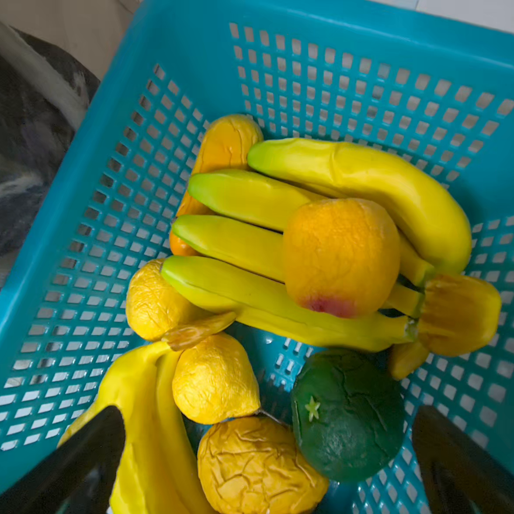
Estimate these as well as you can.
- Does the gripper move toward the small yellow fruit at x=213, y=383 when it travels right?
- No.
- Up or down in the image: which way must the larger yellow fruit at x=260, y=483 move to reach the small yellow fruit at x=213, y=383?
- Up.
